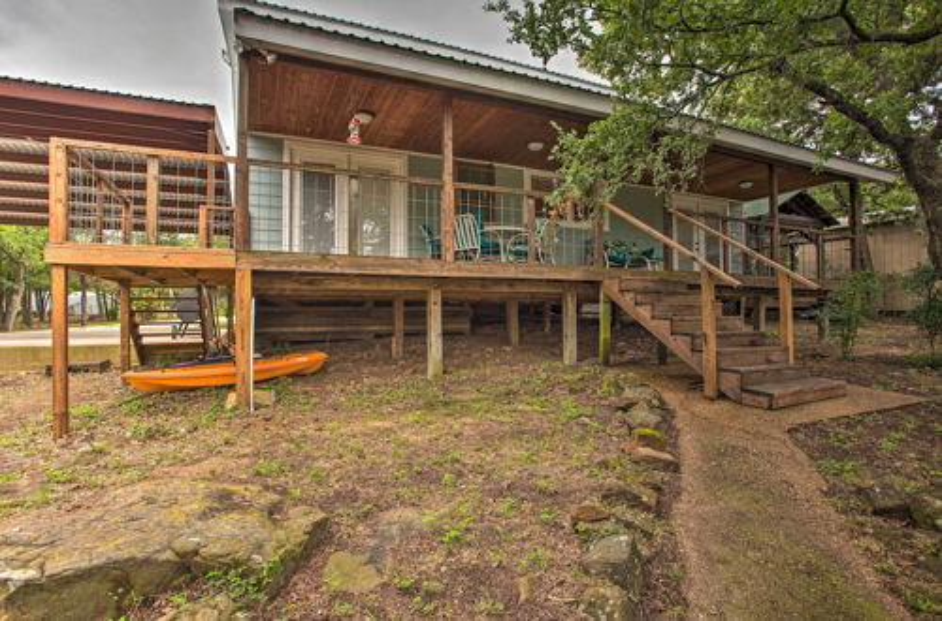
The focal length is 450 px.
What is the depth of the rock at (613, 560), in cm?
213.7
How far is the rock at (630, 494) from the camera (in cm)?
273.0
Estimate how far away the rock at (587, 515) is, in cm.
252.3
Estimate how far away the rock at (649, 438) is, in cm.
360.5
